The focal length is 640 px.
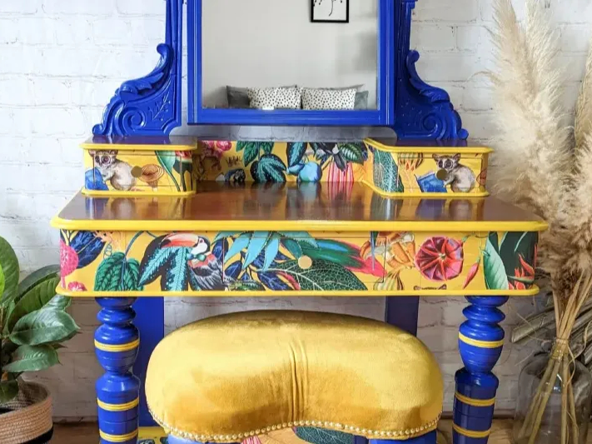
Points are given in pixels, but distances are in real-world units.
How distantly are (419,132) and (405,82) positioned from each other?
0.15 meters

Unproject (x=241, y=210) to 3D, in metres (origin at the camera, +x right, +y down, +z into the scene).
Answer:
(-0.12, -0.03, 1.43)

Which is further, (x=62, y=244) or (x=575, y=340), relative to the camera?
(x=575, y=340)

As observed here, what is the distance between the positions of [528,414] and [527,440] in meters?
0.08

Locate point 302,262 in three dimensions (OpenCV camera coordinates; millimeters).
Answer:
(14, 86, 1356)

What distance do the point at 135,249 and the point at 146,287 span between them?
0.09 metres

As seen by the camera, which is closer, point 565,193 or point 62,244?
point 62,244

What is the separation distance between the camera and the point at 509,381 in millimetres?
2181

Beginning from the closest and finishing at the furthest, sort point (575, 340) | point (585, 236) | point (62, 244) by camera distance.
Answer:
1. point (62, 244)
2. point (585, 236)
3. point (575, 340)

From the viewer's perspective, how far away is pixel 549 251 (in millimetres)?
1770

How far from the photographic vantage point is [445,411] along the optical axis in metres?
2.17

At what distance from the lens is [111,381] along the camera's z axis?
1.43 metres

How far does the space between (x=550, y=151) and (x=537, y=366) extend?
675 mm

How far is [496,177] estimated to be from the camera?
6.05 feet

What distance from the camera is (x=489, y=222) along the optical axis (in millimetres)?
1353

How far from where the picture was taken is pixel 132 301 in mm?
1408

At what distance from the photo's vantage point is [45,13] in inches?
71.4

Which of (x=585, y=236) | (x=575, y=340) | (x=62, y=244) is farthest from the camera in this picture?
(x=575, y=340)

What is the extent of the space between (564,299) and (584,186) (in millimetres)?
393

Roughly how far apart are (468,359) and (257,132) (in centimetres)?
90

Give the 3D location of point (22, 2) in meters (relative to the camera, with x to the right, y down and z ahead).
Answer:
(-0.76, -0.61, 1.80)

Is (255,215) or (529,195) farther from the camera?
(529,195)

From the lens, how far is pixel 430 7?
189cm
